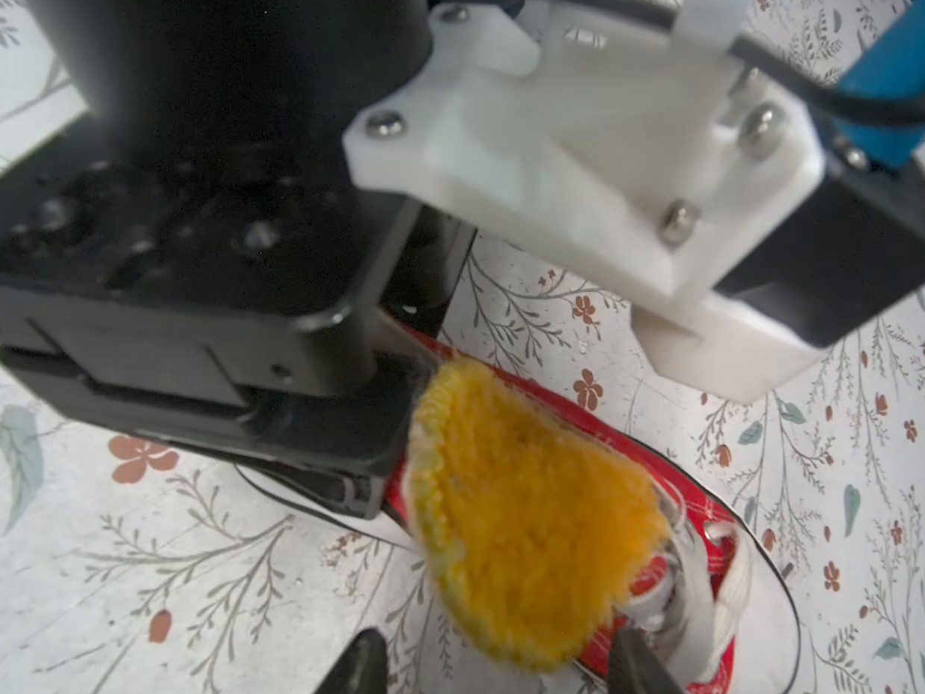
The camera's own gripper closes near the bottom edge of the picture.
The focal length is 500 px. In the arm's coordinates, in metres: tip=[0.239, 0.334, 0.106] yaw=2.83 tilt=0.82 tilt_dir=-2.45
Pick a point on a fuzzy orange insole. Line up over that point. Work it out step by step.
Fuzzy orange insole: at (531, 540)
Going straight down, the gripper lands at: (370, 579)
Gap right in the picture: about -0.003 m
Gap up in the picture: about 0.021 m
Picture right, in the arm's axes = (cos(yaw), sin(yaw)) = (cos(2.83), sin(2.83)) = (-0.952, 0.307)
Picture up, in the arm's axes = (-sin(yaw), cos(yaw)) = (-0.307, -0.952)
Move = gap right * picture right + gap up * picture up = -0.003 * (-0.952, 0.307) + 0.021 * (-0.307, -0.952) = (-0.004, -0.021) m
Target = tip + move = (0.239, 0.334) + (-0.004, -0.021) = (0.235, 0.313) m
Distance to move = sqrt((-0.004)^2 + (-0.021)^2) = 0.021 m
Lined up already (within 0.02 m)? 0.021 >= 0.02, so no
